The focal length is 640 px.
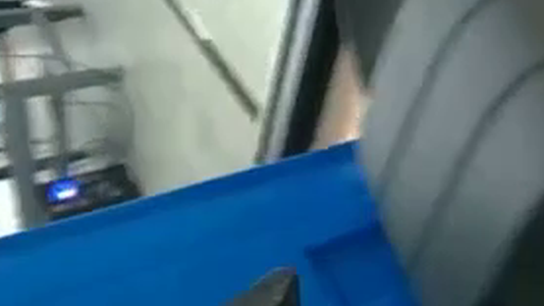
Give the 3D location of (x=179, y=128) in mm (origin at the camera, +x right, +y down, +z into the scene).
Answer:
(-385, -105, 2919)

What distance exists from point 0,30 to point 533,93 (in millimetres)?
3847

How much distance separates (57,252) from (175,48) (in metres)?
2.593

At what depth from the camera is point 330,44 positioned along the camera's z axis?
0.814 feet

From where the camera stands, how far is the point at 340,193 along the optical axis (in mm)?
191

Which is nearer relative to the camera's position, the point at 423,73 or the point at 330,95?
the point at 423,73

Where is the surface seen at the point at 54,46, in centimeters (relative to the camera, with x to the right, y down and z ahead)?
(-110.6, -55.3, 361.6)

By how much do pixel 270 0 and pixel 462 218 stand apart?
1.906 metres

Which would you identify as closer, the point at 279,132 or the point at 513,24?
the point at 513,24

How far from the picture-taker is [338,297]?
6.56 inches

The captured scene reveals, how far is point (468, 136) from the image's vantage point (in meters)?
0.128

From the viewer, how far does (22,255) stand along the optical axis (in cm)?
16.6

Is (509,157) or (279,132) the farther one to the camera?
(279,132)

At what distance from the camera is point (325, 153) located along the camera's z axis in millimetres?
202

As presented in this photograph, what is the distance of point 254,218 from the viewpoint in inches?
7.12

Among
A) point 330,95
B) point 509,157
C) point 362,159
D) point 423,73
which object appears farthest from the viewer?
point 330,95

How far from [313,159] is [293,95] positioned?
7.3cm

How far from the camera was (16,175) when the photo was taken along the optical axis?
11.379 feet

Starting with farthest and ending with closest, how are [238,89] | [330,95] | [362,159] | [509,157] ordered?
[238,89]
[330,95]
[362,159]
[509,157]

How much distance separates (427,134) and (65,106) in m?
3.614

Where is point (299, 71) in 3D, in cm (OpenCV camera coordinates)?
(1.2, -3.2, 25.9)

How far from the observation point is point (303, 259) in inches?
6.80
